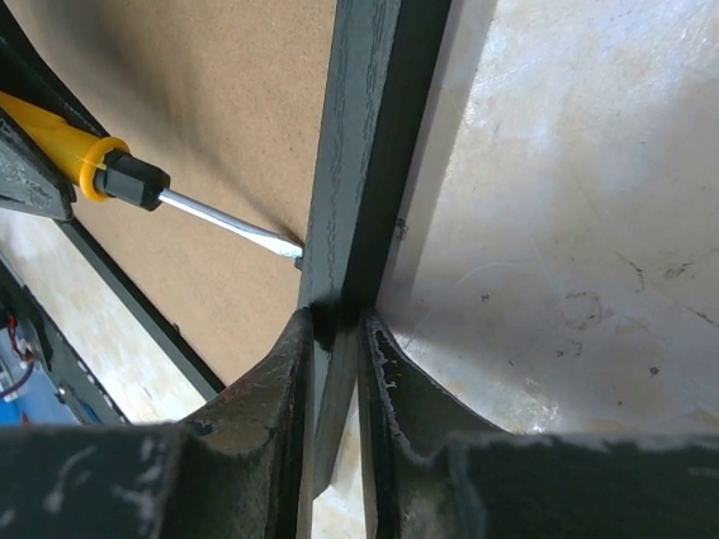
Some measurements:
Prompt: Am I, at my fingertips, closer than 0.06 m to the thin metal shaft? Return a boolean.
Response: True

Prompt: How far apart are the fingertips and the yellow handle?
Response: 0.09 m

